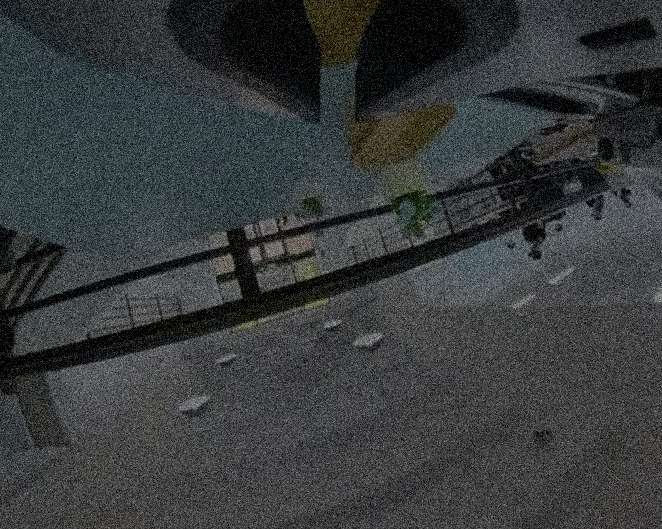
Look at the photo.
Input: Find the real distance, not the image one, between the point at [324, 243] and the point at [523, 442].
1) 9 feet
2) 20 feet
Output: 2) 20 feet
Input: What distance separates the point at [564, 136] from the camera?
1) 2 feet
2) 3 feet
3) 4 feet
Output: 2) 3 feet
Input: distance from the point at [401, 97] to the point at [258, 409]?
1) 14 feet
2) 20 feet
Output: 2) 20 feet
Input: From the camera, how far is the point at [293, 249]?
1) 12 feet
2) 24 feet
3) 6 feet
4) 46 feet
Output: 2) 24 feet
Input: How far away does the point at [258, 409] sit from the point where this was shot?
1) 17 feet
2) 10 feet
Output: 1) 17 feet
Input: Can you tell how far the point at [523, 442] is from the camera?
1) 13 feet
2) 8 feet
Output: 2) 8 feet
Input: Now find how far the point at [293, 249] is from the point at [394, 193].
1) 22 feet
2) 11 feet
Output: 1) 22 feet
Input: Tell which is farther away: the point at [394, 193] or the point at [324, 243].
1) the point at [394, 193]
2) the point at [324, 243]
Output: 2) the point at [324, 243]
